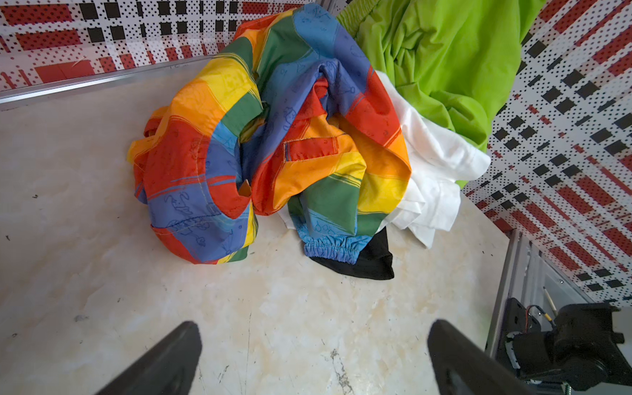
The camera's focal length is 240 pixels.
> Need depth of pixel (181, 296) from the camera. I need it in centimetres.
Measured from the camera, pixel (181, 296) is 27.9 cm away.
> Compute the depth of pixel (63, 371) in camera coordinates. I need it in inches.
In camera coordinates, pixel (63, 371) has a depth of 8.5 in.
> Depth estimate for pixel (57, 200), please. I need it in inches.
Pixel (57, 200) appears at a camera distance of 10.9 in.
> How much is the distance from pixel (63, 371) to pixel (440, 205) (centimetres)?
Pixel (63, 371) and pixel (440, 205) are 47.0 cm apart.
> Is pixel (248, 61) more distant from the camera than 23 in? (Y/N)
N
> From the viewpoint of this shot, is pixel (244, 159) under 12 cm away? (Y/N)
N
